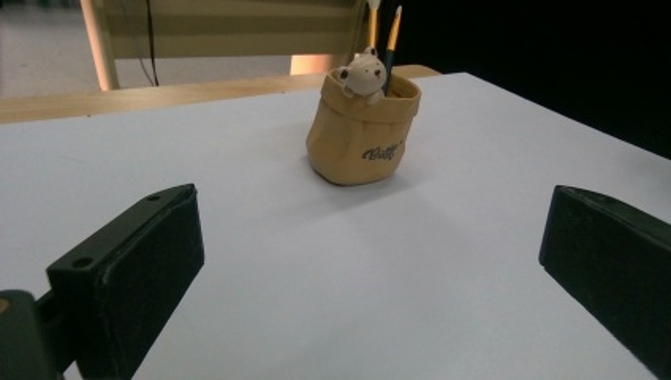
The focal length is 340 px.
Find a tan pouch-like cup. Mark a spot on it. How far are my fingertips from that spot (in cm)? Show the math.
Where the fingertips would meet: at (365, 196), depth ≈ 11.2 cm
Tan pouch-like cup: at (356, 136), depth ≈ 25.5 cm
Forward = object depth - fingertip depth = 25.5 - 11.2 = 14.3 cm
Right of the fingertips ≈ 0.6 cm
Down from the fingertips ≈ -4.1 cm
Straight-line distance = sqrt(forward^2 + right^2 + down^2) = sqrt(14.3^2 + 0.6^2 + (-4.1)^2) = 14.9 cm
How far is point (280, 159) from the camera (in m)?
0.299
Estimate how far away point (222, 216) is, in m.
0.232
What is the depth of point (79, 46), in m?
2.228
